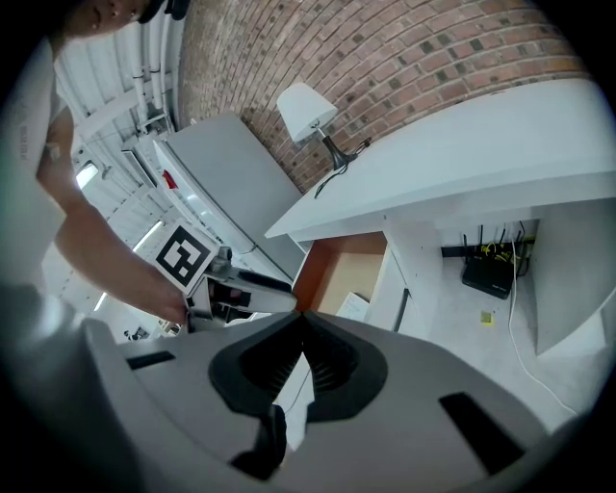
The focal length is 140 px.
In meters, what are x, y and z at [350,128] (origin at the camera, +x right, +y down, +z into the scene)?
(0.214, -0.539, 0.571)

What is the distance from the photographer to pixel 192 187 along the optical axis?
2.004ft

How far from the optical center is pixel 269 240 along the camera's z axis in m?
0.84

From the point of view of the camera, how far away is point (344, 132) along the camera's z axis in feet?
1.98

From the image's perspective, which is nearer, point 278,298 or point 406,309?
point 278,298

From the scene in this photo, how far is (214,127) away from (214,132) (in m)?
0.04

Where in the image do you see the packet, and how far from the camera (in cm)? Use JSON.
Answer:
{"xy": [353, 307], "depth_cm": 34.8}

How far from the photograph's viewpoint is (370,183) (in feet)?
0.64

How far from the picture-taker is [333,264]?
1.711ft

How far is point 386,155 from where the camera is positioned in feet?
0.85

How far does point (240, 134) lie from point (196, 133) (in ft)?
0.90

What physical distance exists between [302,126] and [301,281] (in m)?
0.54

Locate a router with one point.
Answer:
(486,274)

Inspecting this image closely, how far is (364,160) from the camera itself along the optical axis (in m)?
0.36

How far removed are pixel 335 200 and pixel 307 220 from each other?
0.199ft

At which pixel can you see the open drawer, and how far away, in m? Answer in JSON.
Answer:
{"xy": [339, 268], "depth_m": 0.489}

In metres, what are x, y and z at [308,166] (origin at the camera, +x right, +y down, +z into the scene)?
(0.018, -0.493, 0.882)

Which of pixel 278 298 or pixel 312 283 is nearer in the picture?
pixel 278 298

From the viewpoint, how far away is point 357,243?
412 mm

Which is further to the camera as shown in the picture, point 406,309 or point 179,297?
point 406,309
